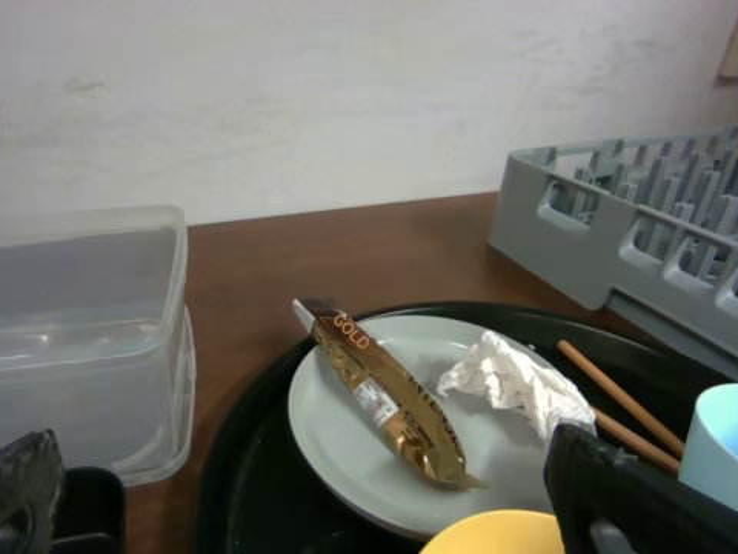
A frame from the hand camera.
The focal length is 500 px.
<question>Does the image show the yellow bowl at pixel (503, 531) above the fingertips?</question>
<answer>no</answer>
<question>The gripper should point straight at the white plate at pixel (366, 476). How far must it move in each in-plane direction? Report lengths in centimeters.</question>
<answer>right 3.4, down 16.1</answer>
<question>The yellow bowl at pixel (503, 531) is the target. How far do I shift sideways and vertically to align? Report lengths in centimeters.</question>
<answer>right 8.7, down 12.5</answer>
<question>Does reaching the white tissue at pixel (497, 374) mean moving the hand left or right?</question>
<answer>right</answer>
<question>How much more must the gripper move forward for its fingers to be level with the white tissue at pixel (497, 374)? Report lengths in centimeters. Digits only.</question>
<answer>19.3</answer>
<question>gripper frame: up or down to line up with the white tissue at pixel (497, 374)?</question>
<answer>down</answer>
